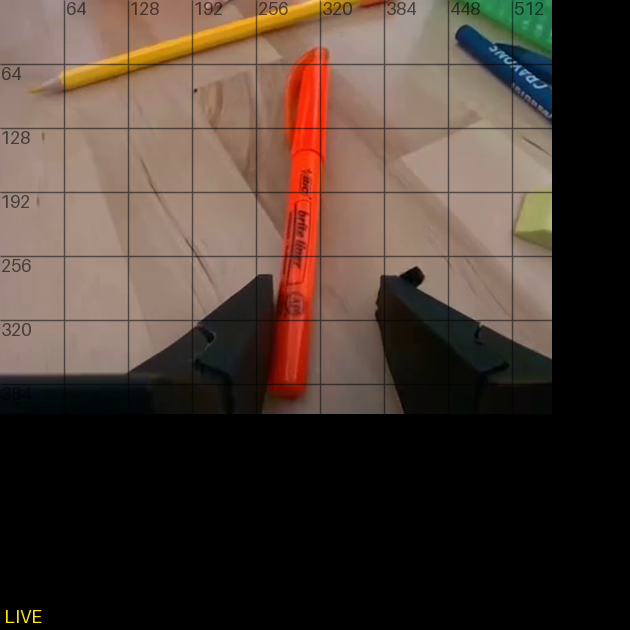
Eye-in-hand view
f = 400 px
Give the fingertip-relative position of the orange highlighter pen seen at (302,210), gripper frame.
0.9 cm to the left, then 2.0 cm up, then 0.9 cm forward
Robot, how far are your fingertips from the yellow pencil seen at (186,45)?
Approximately 12.1 cm
